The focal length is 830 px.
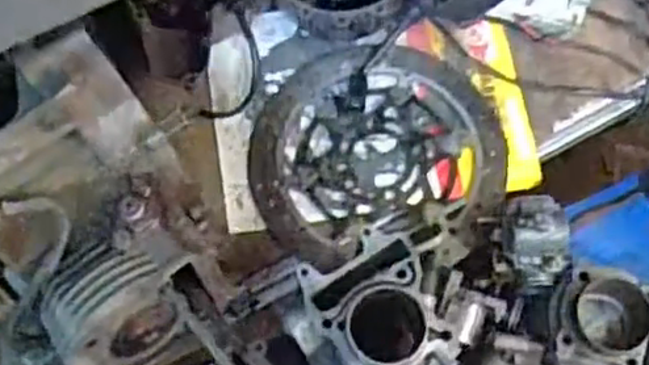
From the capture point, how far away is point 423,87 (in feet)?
2.784

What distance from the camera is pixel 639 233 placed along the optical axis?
0.862 meters

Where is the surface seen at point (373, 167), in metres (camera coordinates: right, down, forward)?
(0.049, -0.015, 0.821)

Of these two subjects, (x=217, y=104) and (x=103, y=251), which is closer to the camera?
(x=103, y=251)

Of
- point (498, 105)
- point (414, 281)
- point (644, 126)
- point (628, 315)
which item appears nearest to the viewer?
point (414, 281)

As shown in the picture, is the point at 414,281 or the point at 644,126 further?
the point at 644,126

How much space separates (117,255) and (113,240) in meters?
0.011

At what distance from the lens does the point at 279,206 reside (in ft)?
2.655

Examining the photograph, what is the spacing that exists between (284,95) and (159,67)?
126mm

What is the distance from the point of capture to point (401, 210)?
2.644 feet

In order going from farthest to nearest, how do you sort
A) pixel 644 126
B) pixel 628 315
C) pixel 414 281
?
pixel 644 126 > pixel 628 315 > pixel 414 281

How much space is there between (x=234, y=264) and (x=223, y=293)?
4.39 inches

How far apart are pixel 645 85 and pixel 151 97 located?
51.8 cm

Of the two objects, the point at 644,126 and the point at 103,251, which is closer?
the point at 103,251

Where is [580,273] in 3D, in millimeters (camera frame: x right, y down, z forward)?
(242, 86, 769)

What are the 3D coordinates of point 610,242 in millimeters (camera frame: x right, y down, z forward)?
(311, 65, 881)

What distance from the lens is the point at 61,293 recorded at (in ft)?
1.933

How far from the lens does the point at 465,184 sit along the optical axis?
2.669 feet

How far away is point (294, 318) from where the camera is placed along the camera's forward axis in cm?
67.6

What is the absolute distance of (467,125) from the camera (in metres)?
0.835

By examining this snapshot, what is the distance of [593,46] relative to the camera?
88.6cm

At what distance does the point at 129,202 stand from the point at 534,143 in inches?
16.68

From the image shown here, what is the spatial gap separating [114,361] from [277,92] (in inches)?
13.66
